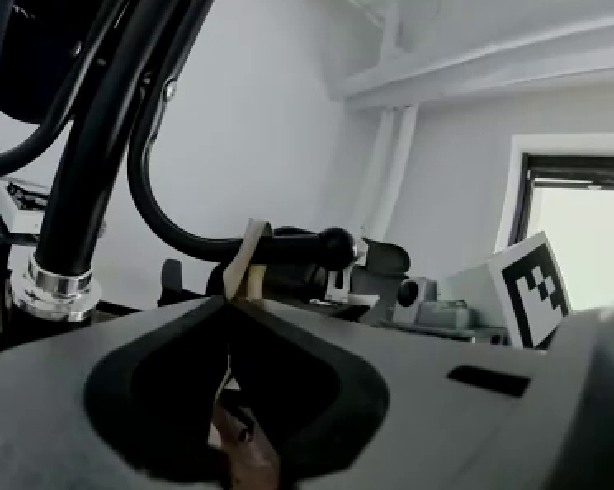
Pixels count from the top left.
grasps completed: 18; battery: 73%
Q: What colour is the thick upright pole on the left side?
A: Black.
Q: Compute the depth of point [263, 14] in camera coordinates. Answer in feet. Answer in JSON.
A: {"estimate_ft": 4.1}
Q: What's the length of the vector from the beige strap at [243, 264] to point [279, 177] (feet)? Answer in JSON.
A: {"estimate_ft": 5.3}
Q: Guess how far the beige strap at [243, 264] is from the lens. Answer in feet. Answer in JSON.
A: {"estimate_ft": 0.4}
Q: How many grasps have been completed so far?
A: 18 grasps
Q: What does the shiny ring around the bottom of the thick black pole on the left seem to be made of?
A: It seems to be made of polished metal.
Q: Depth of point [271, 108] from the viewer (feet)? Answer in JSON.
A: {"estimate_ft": 4.9}
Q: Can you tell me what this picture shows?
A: It shows a close view past gripper jaws and a black pole with a curved bar, in a pale-walled room with a window and a white box bearing a black-and-white square marker.
